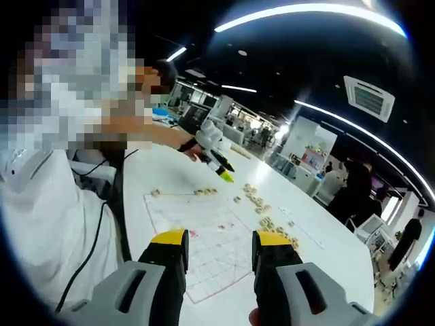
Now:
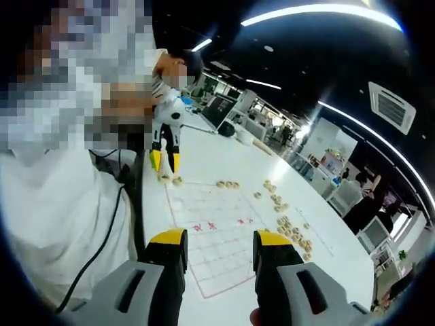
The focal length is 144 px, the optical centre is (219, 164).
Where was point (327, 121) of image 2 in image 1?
[306, 119]
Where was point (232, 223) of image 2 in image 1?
[214, 229]
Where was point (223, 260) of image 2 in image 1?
[208, 266]
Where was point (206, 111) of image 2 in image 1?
[182, 121]
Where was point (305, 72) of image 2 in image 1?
[279, 73]
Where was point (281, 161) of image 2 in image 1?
[261, 164]
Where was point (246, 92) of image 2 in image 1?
[222, 97]
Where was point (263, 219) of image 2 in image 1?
[245, 222]
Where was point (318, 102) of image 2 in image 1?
[295, 101]
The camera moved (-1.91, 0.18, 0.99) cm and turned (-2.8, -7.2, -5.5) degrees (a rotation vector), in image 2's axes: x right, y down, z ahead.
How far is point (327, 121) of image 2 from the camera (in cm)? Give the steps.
In image 1: (306, 119)
Lens distortion: too large to triangulate
Depth ≈ 389.2 cm
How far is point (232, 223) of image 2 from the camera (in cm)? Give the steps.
In image 1: (214, 229)
Lens distortion: too large to triangulate
Depth ≈ 32.7 cm
